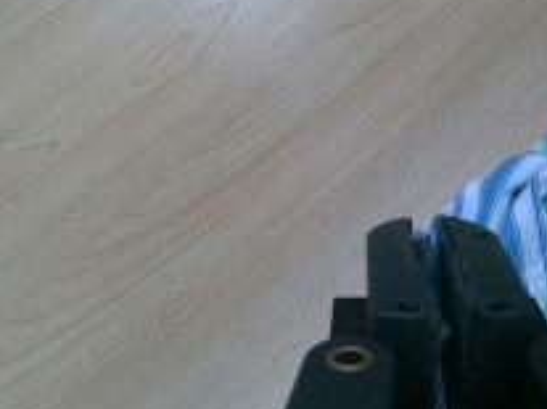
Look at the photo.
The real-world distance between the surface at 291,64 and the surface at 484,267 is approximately 18 centimetres.
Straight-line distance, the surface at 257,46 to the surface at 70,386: 15 centimetres.
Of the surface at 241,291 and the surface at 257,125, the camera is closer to the surface at 241,291.
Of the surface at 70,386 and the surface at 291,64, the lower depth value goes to the surface at 70,386.
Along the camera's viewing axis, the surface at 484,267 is 8 centimetres out.
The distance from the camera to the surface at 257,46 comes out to 25 centimetres.
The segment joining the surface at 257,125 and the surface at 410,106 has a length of 6 centimetres.
